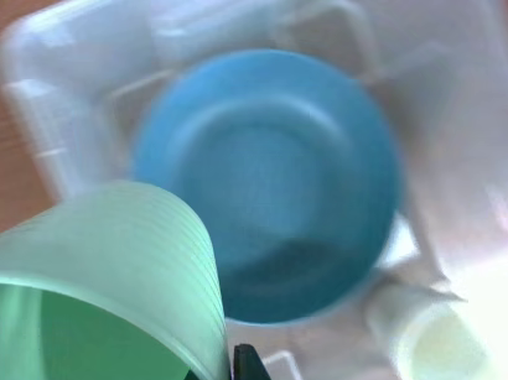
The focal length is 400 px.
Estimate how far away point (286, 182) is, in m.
0.35
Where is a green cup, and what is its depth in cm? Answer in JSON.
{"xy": [34, 348], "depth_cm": 13.0}
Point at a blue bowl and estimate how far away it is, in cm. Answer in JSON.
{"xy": [264, 141], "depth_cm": 34.5}
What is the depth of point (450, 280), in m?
0.39
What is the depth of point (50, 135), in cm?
24.1
